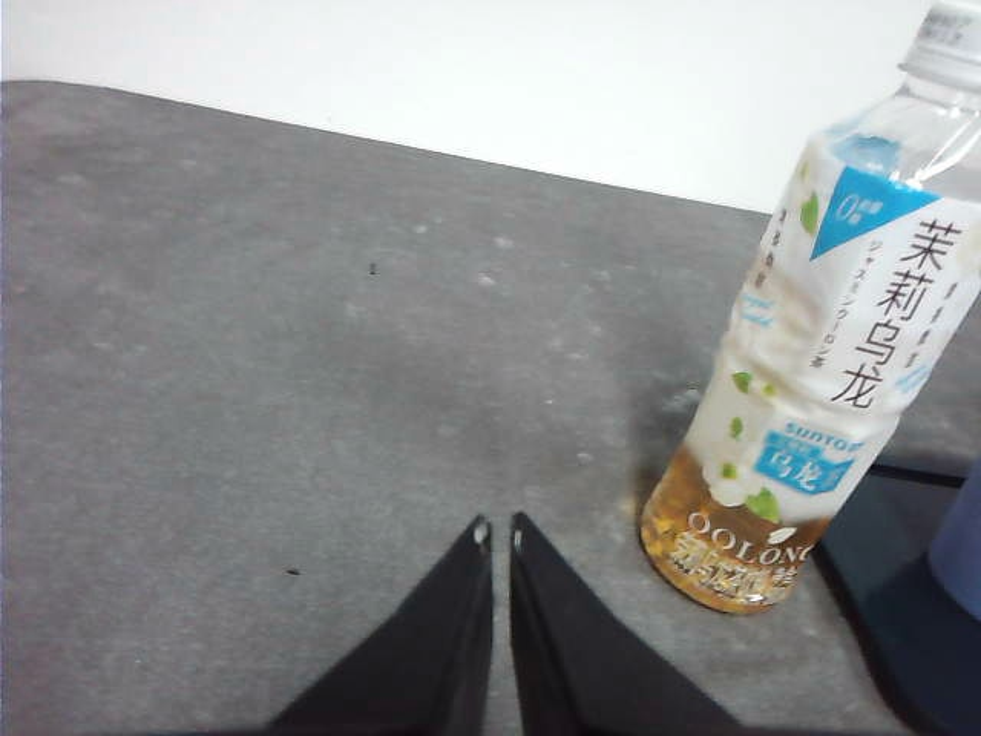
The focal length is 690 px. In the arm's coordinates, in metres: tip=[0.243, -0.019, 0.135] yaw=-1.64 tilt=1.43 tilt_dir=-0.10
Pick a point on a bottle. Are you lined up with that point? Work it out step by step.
Bottle: at (863, 279)
Spot straight below the gripper: below the picture
Offset right in the picture ~ 0.101 m
Offset up in the picture ~ 0.097 m
Picture right, in the arm's axes = (cos(yaw), sin(yaw)) = (cos(-1.64), sin(-1.64)) = (-0.069, -0.998)
Picture up, in the arm's axes = (-sin(yaw), cos(yaw)) = (0.998, -0.069)
Move = offset right * picture right + offset up * picture up = 0.101 * (-0.069, -0.998) + 0.097 * (0.998, -0.069) = (0.090, -0.107) m
Target = tip + move = (0.243, -0.019) + (0.090, -0.107) = (0.333, -0.126) m
Distance to move = sqrt(0.090**2 + (-0.107)**2) = 0.140 m
Lined up (within 0.02 m)? 0.140 >= 0.02, so no
